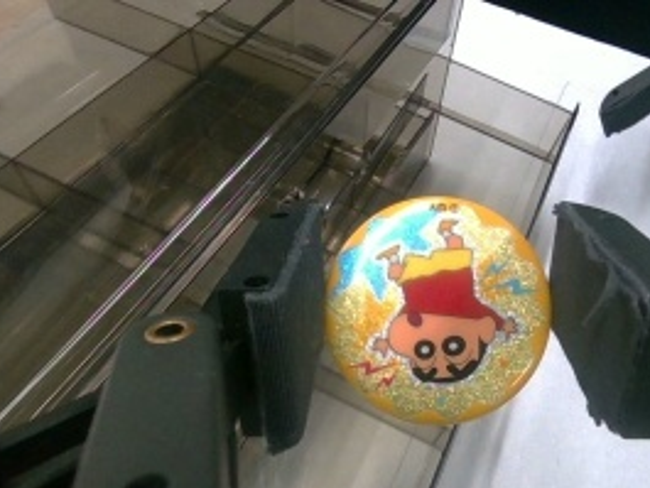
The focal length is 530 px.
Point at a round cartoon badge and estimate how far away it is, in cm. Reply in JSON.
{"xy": [435, 288], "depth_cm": 9.1}
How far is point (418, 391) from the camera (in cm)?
9.1
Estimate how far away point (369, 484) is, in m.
0.19
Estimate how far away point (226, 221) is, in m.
0.12
